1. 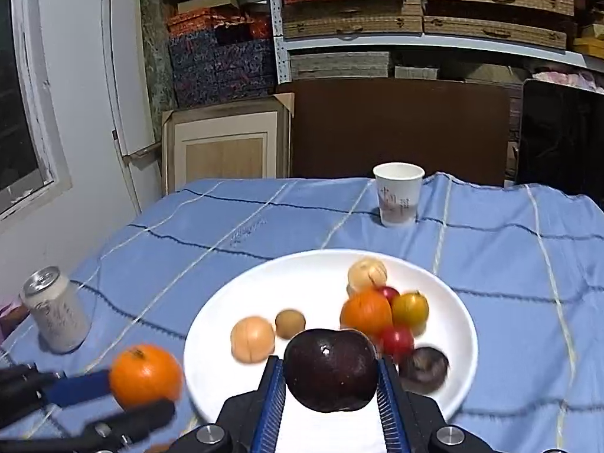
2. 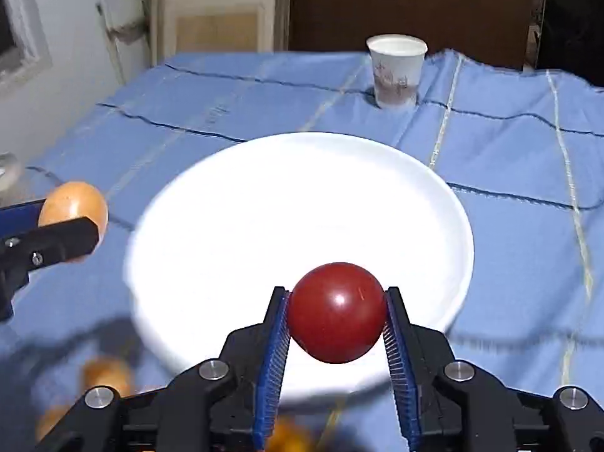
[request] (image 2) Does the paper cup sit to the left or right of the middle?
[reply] right
